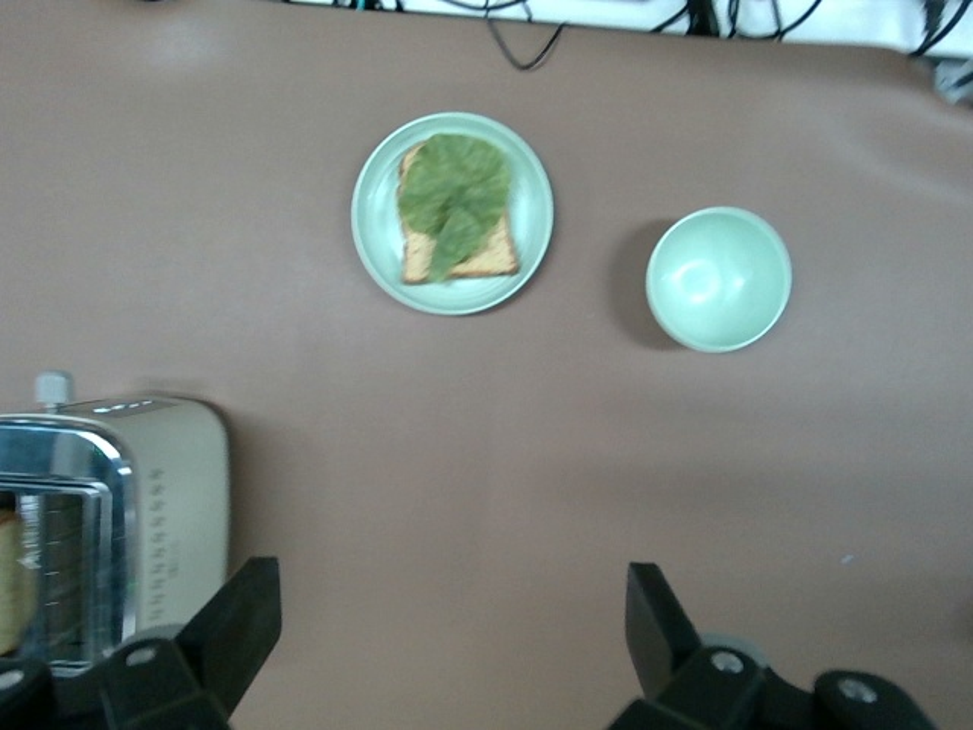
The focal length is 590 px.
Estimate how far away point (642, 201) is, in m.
0.609
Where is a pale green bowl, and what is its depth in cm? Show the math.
Pixel: (718, 277)
Endpoints: (646, 279), (791, 279)
Span in pixels = 791 - 646 = 145 px
Real span ≈ 13.6 cm
Distance from the camera = focal length * real span / span in pixels = 590 * 13.6 / 145 = 55.3 cm
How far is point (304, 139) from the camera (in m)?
0.611
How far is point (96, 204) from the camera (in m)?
0.617
